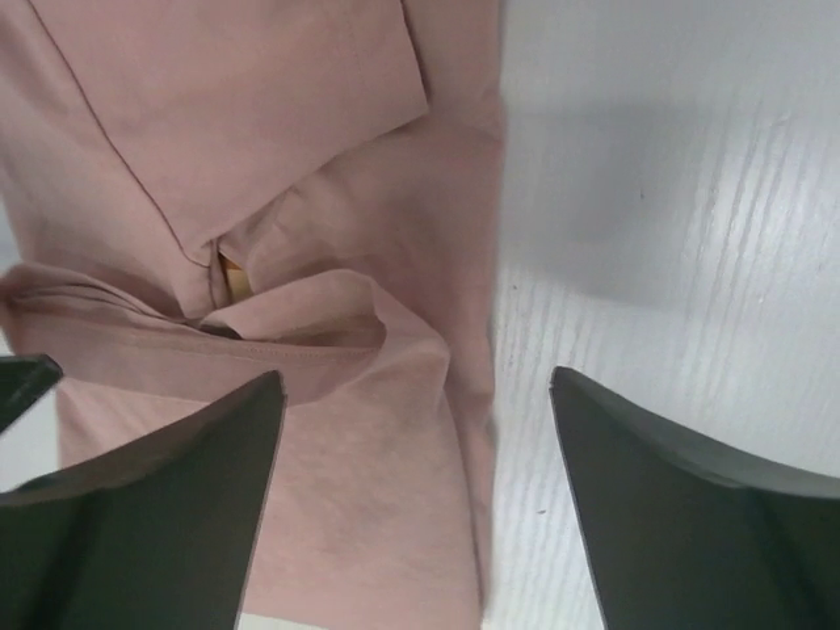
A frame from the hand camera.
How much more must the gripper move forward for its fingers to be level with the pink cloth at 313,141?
Approximately 82 mm
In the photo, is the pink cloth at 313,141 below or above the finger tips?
Above
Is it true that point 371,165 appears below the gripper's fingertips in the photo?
No
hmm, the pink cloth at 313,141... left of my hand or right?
Left
